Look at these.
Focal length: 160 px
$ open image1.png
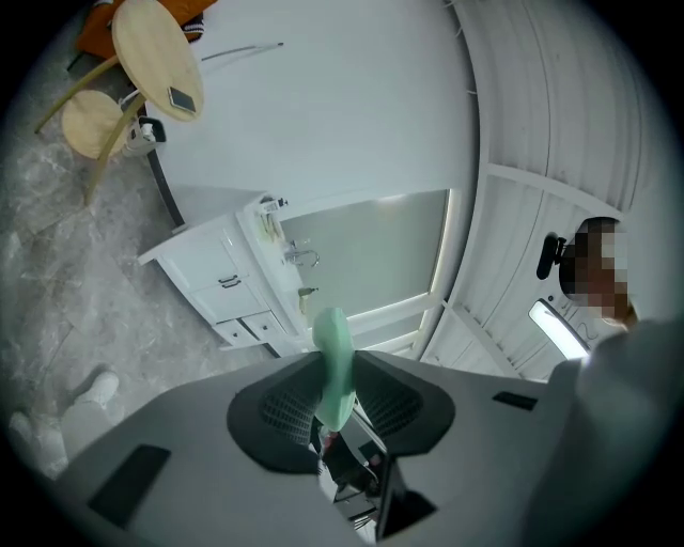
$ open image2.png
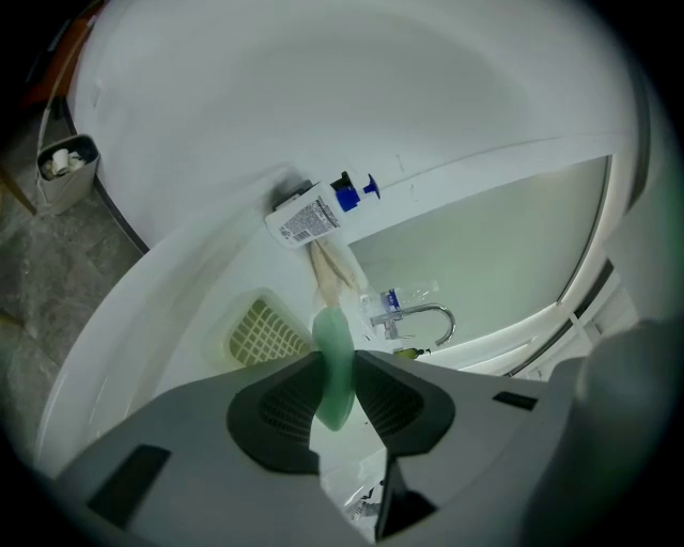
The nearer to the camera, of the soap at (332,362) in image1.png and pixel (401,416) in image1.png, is pixel (401,416) in image1.png.
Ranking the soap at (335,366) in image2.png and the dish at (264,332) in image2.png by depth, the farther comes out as the dish.
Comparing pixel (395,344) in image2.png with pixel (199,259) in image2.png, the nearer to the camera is pixel (199,259) in image2.png.
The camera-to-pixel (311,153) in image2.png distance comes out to 27 centimetres.
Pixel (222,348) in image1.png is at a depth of 111 centimetres.
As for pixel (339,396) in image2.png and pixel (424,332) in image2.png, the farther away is pixel (424,332) in image2.png.
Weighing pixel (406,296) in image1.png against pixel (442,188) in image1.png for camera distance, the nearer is pixel (442,188) in image1.png.
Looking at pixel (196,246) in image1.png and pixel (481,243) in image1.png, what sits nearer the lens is pixel (196,246) in image1.png.
